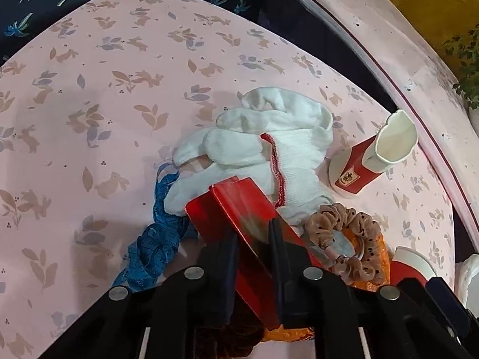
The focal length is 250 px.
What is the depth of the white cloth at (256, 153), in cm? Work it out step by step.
True size ~ 12.1 cm
Endpoints: (178, 146), (323, 159)
Size in pixels = sqrt((323 - 178)**2 + (159 - 146)**2) = 146 px
Distance = focal length * true size / size in pixels = 250 * 12.1 / 146 = 20.7 cm
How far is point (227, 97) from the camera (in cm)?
24.2
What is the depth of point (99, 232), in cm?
14.6
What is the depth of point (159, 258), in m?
0.14
